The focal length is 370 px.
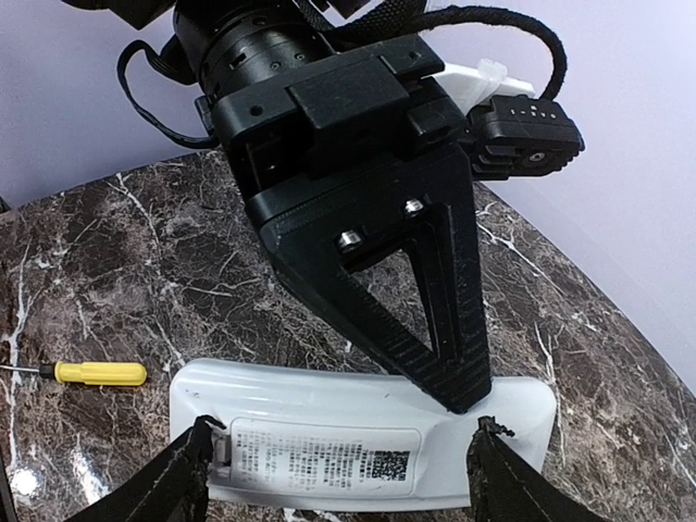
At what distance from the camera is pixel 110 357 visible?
27.5 cm

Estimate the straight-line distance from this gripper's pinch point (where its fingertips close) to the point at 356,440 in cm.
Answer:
0.8

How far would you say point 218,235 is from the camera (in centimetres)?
39.7

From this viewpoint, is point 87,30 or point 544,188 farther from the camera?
point 544,188

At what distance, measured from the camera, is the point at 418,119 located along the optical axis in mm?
95

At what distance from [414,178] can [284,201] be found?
0.123 feet

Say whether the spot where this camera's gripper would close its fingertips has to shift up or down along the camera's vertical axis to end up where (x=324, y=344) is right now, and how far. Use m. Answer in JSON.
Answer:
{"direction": "down", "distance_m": 0.022}

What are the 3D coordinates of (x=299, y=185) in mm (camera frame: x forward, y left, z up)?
(98, 10, 21)

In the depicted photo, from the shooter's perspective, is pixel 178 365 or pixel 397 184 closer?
pixel 397 184

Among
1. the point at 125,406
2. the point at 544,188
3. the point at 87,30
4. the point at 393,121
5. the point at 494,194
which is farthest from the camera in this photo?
the point at 494,194

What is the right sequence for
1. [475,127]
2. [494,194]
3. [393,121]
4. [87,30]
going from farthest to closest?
[494,194]
[87,30]
[475,127]
[393,121]

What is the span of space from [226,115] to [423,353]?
0.083 metres

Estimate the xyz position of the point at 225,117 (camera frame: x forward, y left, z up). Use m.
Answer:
(0.081, 0.026, 0.034)

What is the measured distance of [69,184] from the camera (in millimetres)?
432

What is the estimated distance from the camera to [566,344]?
1.228ft

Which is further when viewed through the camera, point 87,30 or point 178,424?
point 87,30

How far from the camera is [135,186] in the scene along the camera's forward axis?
43.0 centimetres

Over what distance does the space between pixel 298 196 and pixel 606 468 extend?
0.401 metres

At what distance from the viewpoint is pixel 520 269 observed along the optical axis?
1.477 feet

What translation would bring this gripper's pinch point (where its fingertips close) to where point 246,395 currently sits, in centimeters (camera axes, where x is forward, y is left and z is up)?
(0.9, 2.7, 1.3)

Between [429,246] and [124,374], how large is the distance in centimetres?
26.1

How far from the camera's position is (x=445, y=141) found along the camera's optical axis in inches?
4.10

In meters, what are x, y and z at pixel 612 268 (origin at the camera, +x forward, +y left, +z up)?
(0.456, -0.414, -0.009)

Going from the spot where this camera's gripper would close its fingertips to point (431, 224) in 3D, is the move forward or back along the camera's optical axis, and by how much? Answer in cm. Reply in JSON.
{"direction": "forward", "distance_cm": 2.0}

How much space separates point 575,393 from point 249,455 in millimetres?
374

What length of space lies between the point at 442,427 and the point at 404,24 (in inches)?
5.38

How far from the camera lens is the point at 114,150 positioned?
17.83 inches
